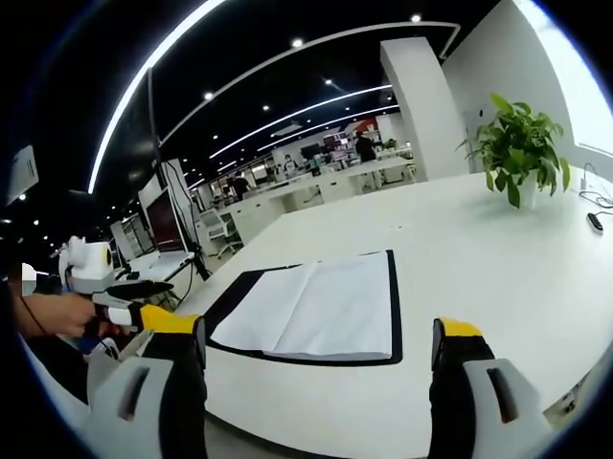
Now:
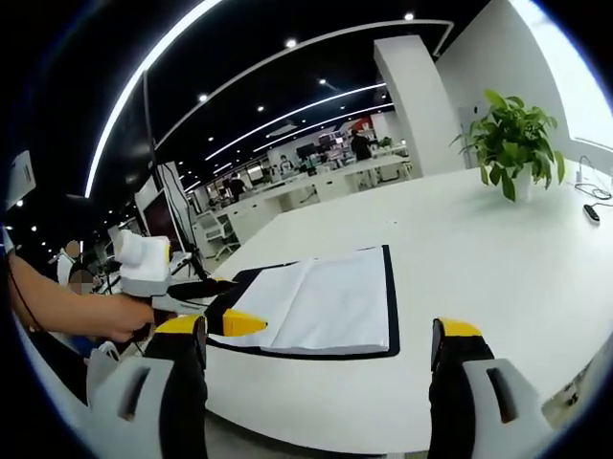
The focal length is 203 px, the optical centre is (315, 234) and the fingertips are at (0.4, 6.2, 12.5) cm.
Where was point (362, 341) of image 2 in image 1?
[365, 348]
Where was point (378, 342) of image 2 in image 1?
[381, 350]
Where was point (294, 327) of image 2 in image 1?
[297, 332]
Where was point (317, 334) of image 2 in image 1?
[320, 339]
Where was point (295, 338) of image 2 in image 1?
[298, 344]
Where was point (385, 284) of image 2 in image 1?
[389, 290]
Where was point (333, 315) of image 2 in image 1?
[337, 320]
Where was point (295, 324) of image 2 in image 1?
[298, 329]
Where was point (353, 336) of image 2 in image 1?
[356, 342]
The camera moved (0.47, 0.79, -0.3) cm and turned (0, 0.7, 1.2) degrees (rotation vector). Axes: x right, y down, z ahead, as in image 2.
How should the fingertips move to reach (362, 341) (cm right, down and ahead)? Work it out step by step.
Match in image 1: (365, 348)
Lens distortion: too large to triangulate
Depth by eye ≈ 24.7 cm
Right of the camera ≈ 6.6 cm
Down from the camera ≈ 14.9 cm
From the fingertips = (right, down, depth) − fingertips = (6.6, 14.9, 24.7) − (0.4, 6.2, 12.5) = (6.2, 8.7, 12.2) cm
Between the fingers? no
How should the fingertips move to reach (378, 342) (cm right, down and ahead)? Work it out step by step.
Match in image 1: (381, 350)
Lens distortion: too large to triangulate
Depth by eye ≈ 23.6 cm
Right of the camera ≈ 8.6 cm
Down from the camera ≈ 14.6 cm
From the fingertips = (right, down, depth) − fingertips = (8.6, 14.6, 23.6) − (0.4, 6.2, 12.5) = (8.2, 8.4, 11.1) cm
Between the fingers? no
